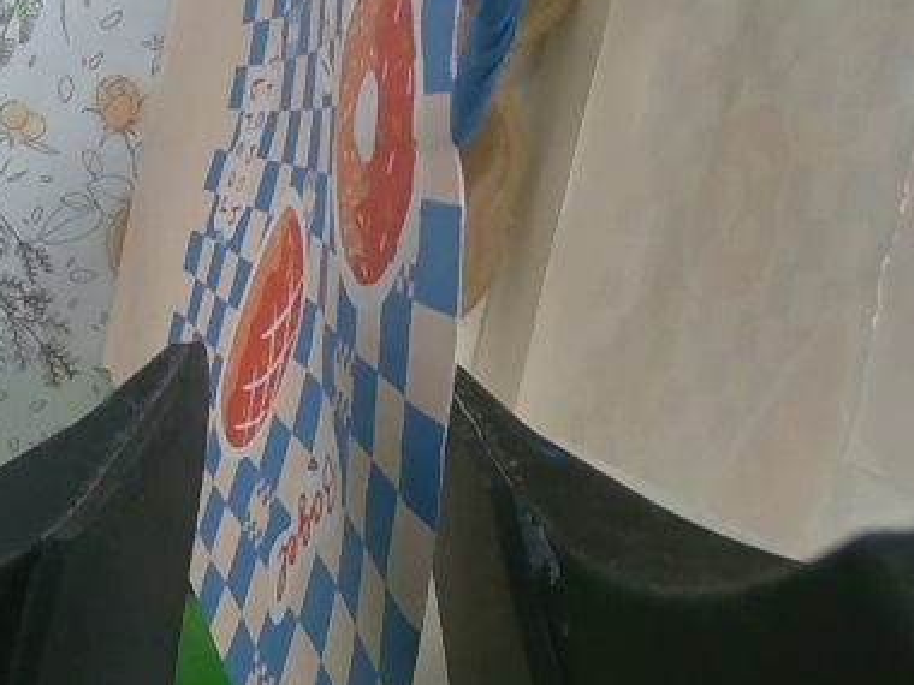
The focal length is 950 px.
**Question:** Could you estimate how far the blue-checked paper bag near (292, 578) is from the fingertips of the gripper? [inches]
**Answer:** 1.3 inches

